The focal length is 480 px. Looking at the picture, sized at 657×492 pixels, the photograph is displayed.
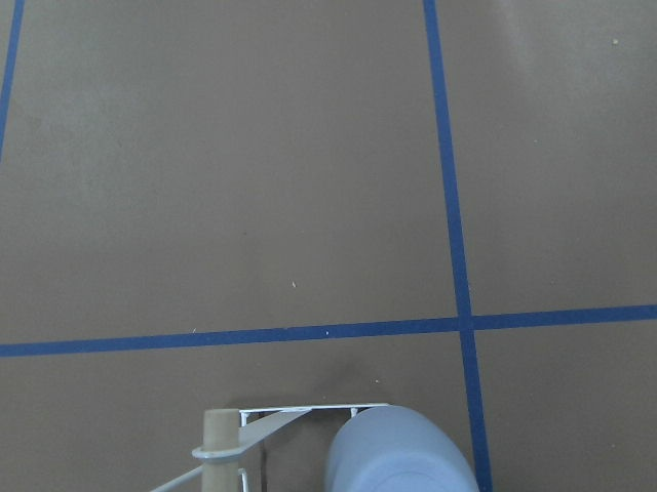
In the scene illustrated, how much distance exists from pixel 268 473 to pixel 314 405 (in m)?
0.06

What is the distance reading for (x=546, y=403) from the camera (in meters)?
0.33

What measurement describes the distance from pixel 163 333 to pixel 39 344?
0.356 feet

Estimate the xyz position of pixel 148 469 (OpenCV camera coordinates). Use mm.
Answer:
(-134, 166, 354)

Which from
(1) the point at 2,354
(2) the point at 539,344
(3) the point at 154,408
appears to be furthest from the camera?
(1) the point at 2,354

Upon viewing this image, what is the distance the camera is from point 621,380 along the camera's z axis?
32.2cm

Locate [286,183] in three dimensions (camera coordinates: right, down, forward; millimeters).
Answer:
(-34, -53, 390)

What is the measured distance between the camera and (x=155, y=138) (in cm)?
41.9

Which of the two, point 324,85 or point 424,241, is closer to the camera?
point 424,241

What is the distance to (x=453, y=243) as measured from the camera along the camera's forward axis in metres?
0.36

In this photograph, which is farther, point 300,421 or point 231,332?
point 231,332

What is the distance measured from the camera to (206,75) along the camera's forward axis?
0.43 metres

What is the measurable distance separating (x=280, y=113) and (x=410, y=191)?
0.13 m

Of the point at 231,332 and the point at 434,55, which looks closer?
the point at 231,332

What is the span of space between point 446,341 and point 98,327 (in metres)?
0.28

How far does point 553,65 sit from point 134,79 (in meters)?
0.36

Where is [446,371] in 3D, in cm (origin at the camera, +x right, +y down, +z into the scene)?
(8.4, 8.8, 34.0)

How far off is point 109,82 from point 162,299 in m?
0.21

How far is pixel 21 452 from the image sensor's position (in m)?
0.37

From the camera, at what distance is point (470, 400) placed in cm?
33.3

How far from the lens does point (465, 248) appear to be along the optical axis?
0.36 m

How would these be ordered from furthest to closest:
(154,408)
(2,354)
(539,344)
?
1. (2,354)
2. (154,408)
3. (539,344)

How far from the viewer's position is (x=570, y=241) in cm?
34.7
